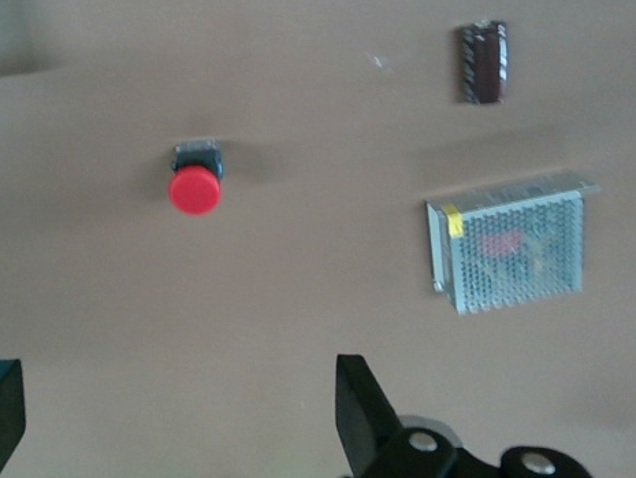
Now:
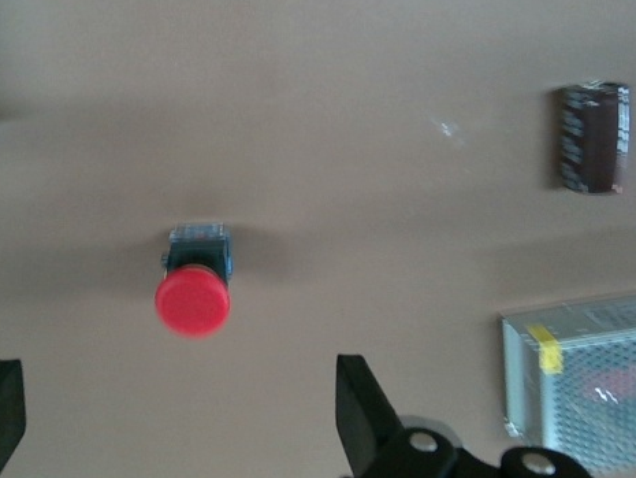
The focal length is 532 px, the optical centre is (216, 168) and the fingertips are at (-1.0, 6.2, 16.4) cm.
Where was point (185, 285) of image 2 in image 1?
[188, 179]
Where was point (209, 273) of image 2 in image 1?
[206, 171]
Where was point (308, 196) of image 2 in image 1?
[277, 116]
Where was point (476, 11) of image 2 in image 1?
out of view
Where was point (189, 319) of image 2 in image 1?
[192, 203]
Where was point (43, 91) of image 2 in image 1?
[75, 45]
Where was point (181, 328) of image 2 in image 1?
[186, 209]
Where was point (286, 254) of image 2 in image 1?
[263, 160]
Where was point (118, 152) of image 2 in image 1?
[134, 89]
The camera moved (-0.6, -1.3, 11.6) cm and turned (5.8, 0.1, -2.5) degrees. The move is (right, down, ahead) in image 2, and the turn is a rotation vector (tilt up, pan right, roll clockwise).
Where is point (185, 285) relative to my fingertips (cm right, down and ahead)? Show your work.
Same point in image 1: (188, 179)
Lens distortion: small
Without the rotation = (188, 179) rotated by (-5.8, -0.1, 2.5) degrees = (185, 232)
Parallax in y = 232 - 285 = -53 px
Pixels from centre = 232 - 168 = 64 px
Depth = (focal length * move down - pixels from centre * move ahead) / parallax = (532 * (-1.3) - 64 * 11.6) / (-53) = (-691.6 - 742.4) / (-53) = -1434 / (-53) = 27.1 cm
Right of the camera = (x - centre x) * depth / focal length = (185 - 216) * 27.1 / 532 = -1.6 cm
Down from the camera = (y - centre y) * depth / focal length = (285 - 168) * 27.1 / 532 = 6.0 cm
From the fingertips = (right, down, depth) - fingertips = (-1.6, 6.0, 27.1) - (-1.0, 6.2, 16.4) = (-0.6, -0.2, 10.7) cm
Between the fingers? no
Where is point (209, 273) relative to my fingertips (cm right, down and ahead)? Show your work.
Same point in image 1: (206, 171)
Lens distortion: small
Without the rotation = (206, 171) rotated by (-5.8, -0.1, 2.5) degrees = (204, 225)
Parallax in y = 225 - 273 = -48 px
Pixels from centre = 225 - 168 = 57 px
Depth = (focal length * move down - pixels from centre * move ahead) / parallax = (532 * (-1.3) - 57 * 11.6) / (-48) = (-691.6 - 661.2) / (-48) = -1352.8 / (-48) = 28.2 cm
Right of the camera = (x - centre x) * depth / focal length = (209 - 216) * 28.2 / 532 = -0.4 cm
Down from the camera = (y - centre y) * depth / focal length = (273 - 168) * 28.2 / 532 = 5.6 cm
From the fingertips = (right, down, depth) - fingertips = (-0.4, 5.6, 28.2) - (-1.0, 6.2, 16.4) = (0.6, -0.6, 11.8) cm
Between the fingers? no
